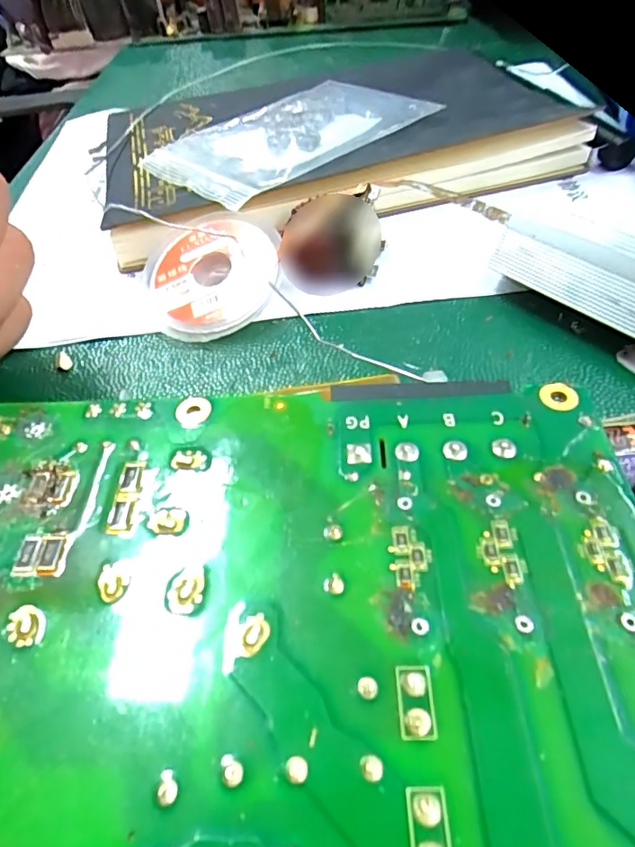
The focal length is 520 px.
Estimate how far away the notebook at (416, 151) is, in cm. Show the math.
Endpoints: (112, 242), (595, 107)
Actual size ~ 24.5 cm
Size in pixels = sqrt((595 - 112)**2 + (242 - 107)**2) = 502 px
Depth = focal length * actual size / size in pixels = 520 * 24.5 / 502 = 25.4 cm
